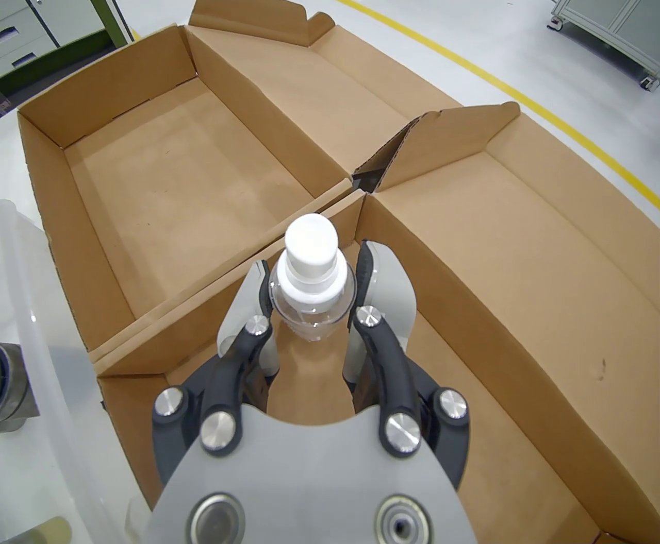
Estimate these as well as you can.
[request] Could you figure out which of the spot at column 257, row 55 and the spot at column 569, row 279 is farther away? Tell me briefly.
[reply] My answer is the spot at column 257, row 55.
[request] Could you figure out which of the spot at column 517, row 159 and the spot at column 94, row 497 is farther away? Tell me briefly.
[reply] My answer is the spot at column 517, row 159.
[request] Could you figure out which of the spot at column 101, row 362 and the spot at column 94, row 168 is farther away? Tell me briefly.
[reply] My answer is the spot at column 94, row 168.
